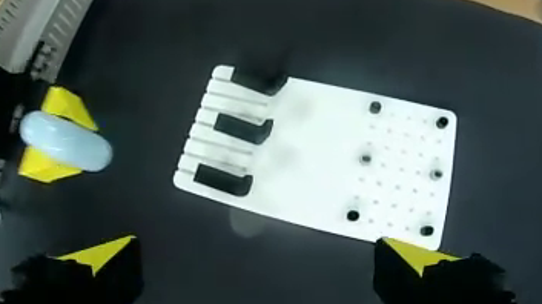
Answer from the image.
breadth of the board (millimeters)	158
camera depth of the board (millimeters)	337
